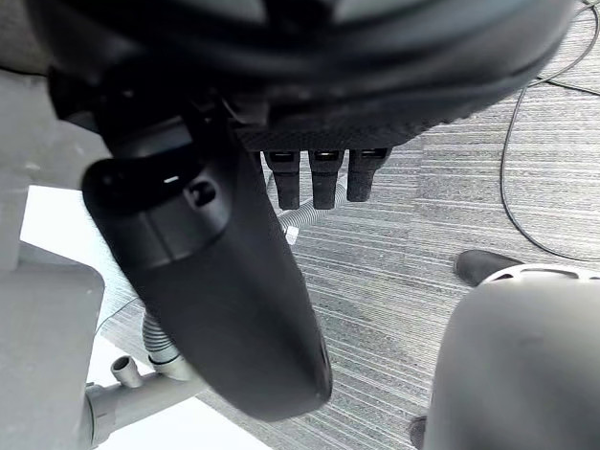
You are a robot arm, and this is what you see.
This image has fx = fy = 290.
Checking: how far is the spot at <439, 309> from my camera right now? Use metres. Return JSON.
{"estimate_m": 0.578}
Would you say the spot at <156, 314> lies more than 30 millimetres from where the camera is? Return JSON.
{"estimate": true}
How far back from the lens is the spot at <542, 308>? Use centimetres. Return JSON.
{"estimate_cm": 15.3}
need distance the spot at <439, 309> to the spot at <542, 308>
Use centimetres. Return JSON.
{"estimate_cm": 46.8}
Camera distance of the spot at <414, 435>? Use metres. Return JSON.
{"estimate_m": 0.573}
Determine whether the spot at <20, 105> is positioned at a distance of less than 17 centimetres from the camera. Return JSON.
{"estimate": true}
